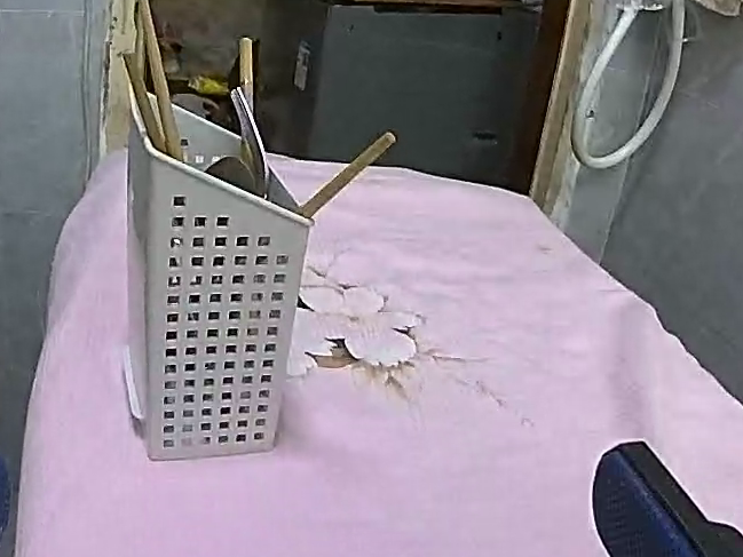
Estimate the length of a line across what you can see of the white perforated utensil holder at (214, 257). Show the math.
Real span ≈ 18.0 cm
Edges: (217, 455), (219, 127)
Span in pixels = sqrt((219 - 217)^2 + (455 - 127)^2) = 328 px
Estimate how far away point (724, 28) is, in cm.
86.5
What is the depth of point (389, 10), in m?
1.33
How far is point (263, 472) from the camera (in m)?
0.35
